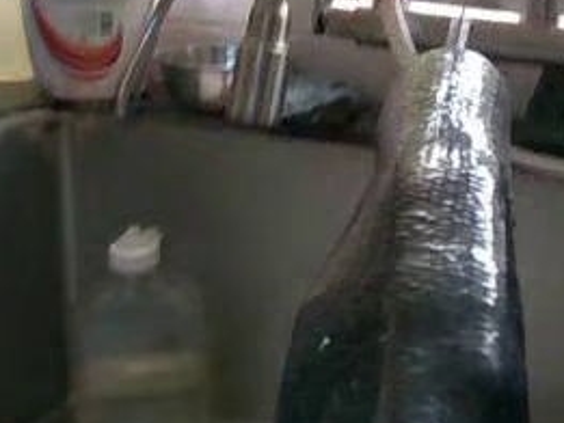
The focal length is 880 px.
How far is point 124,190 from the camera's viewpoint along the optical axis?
625mm

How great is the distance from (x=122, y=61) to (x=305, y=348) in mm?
561

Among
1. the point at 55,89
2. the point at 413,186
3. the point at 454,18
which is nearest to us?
the point at 413,186

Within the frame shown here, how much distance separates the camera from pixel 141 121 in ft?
1.978

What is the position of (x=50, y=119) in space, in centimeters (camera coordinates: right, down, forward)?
(-15.5, -6.5, 61.8)

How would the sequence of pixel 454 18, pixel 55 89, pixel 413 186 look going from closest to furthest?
1. pixel 413 186
2. pixel 454 18
3. pixel 55 89

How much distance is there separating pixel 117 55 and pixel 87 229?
129 millimetres

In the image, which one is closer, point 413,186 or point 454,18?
point 413,186

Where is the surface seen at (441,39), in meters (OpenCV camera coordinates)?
(0.096, -0.104, 0.507)

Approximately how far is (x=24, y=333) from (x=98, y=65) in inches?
7.41

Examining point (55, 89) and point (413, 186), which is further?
point (55, 89)

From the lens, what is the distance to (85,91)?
609mm

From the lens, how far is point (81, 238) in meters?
0.651

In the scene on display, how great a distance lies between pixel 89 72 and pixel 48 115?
4.2 cm

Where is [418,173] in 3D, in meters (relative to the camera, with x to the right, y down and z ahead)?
(0.011, -0.003, 0.068)

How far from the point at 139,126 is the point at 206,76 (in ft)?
0.191

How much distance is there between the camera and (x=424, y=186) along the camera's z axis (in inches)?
2.63

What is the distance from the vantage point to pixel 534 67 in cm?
51.3

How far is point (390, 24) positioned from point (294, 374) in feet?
1.541

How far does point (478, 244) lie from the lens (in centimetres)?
6.2

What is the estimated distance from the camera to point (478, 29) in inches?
19.64

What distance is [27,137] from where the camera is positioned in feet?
1.973
